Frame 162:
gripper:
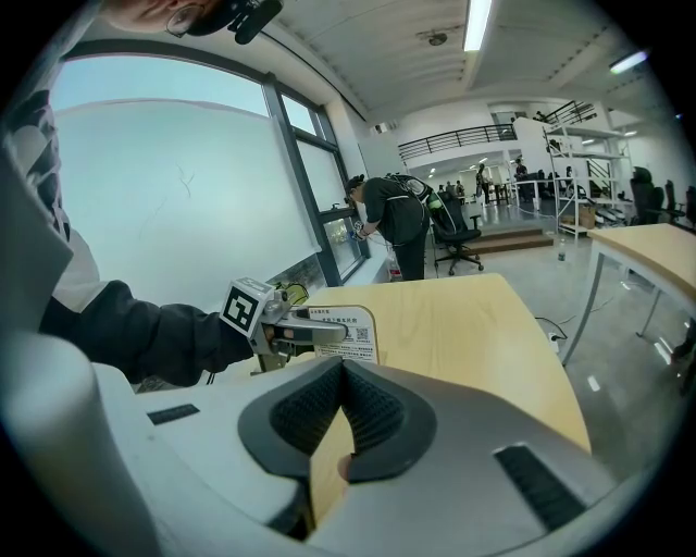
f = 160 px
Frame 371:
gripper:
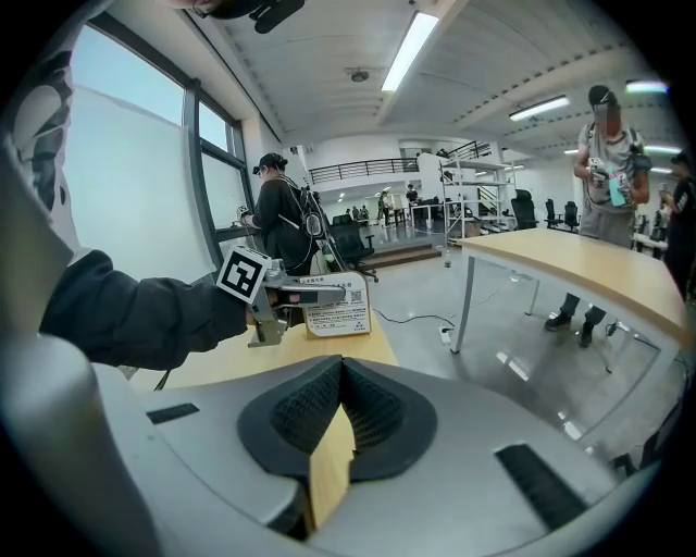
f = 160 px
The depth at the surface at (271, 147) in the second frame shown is 194.6 centimetres.
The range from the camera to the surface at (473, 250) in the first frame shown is 198.1 centimetres.
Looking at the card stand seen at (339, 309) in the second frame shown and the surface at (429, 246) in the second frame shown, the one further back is the surface at (429, 246) in the second frame shown.
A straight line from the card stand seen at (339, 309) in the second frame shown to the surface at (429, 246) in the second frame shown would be 335.1 centimetres long.
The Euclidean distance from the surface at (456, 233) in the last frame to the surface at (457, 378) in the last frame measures 349.3 centimetres.
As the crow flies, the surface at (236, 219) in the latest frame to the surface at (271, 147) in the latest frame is 138.7 centimetres.
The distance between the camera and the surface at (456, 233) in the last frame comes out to 325.7 centimetres.
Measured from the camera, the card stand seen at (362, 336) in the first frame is 23.3 centimetres away.
